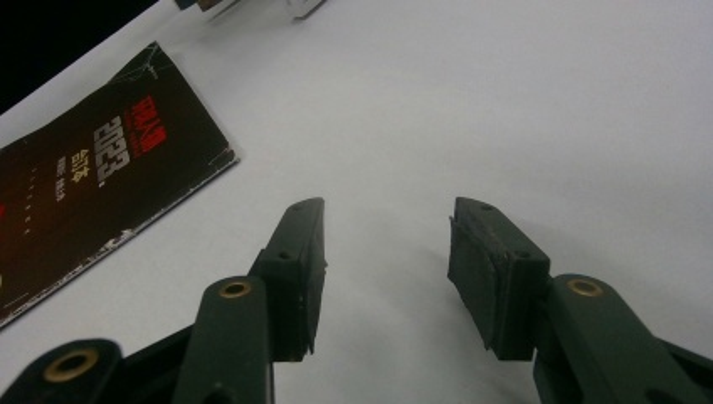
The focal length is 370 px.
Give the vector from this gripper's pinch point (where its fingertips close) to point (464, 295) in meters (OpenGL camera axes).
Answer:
(0.022, -0.019, 0.011)

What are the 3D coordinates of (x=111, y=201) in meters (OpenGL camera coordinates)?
(-0.141, 0.001, -0.210)

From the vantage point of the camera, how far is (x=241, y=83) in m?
0.252

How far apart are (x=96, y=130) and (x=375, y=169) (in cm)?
24.0

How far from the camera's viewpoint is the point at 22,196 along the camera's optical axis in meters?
0.251

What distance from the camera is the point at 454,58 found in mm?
189

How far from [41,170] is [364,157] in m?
0.254

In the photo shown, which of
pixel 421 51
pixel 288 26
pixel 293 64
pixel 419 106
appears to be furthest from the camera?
pixel 288 26

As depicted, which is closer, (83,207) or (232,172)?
(232,172)

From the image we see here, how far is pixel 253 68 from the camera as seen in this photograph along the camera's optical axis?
10.26 inches

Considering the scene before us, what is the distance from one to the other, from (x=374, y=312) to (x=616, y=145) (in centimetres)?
10.3

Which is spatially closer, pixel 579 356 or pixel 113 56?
pixel 579 356

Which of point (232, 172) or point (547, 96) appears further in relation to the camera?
point (232, 172)

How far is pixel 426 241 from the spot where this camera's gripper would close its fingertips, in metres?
0.026

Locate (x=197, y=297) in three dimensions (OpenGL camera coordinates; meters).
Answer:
(-0.065, -0.039, -0.151)

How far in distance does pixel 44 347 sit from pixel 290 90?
0.178m

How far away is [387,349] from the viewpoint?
0.371ft

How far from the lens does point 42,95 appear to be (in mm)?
394

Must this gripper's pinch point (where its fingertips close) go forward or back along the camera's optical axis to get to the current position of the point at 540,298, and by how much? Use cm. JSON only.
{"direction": "back", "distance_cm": 4.3}

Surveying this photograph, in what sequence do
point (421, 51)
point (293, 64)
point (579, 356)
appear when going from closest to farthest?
point (579, 356), point (421, 51), point (293, 64)

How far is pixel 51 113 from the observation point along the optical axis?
0.347m

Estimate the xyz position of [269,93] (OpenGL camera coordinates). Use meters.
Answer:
(-0.054, 0.069, -0.231)

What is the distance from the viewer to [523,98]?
157 millimetres

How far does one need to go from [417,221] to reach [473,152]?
0.038 meters

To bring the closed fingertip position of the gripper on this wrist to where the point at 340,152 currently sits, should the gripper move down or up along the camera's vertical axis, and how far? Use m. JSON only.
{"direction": "up", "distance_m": 0.030}

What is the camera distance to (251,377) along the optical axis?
49 mm
